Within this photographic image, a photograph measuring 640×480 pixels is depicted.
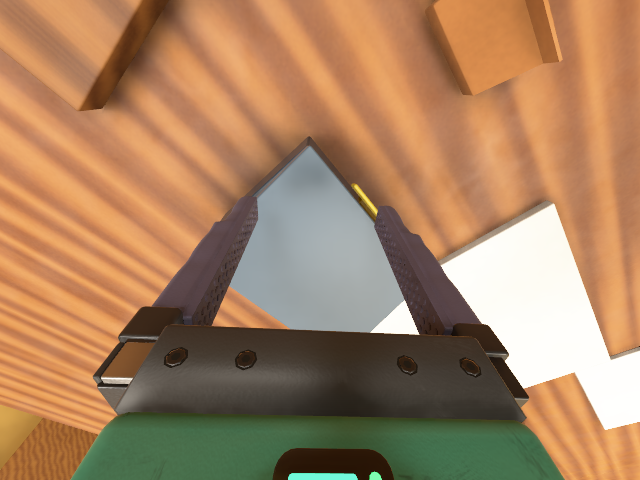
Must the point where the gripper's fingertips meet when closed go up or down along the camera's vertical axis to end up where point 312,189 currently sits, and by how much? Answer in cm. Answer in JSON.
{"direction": "up", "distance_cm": 2.5}

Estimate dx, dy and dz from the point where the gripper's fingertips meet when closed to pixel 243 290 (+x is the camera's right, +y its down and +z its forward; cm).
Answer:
(-7.0, 6.6, 6.1)

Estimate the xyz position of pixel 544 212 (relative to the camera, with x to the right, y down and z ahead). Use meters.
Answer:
(0.268, -0.033, 0.291)

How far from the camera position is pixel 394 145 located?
0.855 ft

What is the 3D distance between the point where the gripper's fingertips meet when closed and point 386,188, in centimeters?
14.9

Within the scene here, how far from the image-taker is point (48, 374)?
1.627 ft

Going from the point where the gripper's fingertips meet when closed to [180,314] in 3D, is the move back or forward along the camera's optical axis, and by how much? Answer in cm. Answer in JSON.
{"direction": "back", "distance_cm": 9.3}

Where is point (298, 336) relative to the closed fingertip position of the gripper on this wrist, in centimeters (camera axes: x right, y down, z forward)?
(-0.4, 4.3, -10.6)

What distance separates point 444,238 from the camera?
324mm

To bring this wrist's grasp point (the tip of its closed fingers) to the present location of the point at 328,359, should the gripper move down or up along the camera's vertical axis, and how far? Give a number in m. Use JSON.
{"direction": "down", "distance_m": 0.046}

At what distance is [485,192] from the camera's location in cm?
29.0

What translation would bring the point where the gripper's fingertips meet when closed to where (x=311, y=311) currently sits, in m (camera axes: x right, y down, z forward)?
(-0.007, 0.094, 0.089)

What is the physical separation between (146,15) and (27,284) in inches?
16.68

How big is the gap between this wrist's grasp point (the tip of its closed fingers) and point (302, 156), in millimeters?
63

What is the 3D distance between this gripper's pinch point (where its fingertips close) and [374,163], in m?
0.14

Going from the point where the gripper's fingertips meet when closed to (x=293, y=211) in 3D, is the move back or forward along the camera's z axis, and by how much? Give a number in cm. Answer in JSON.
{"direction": "forward", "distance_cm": 4.9}

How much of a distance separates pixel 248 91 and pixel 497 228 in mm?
332

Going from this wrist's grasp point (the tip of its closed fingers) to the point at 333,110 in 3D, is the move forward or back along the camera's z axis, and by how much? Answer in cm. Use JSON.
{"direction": "forward", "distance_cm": 7.6}

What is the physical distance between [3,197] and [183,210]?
0.687 feet

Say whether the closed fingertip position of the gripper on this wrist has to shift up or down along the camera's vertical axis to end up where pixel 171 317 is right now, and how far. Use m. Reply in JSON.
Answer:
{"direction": "down", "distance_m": 0.042}
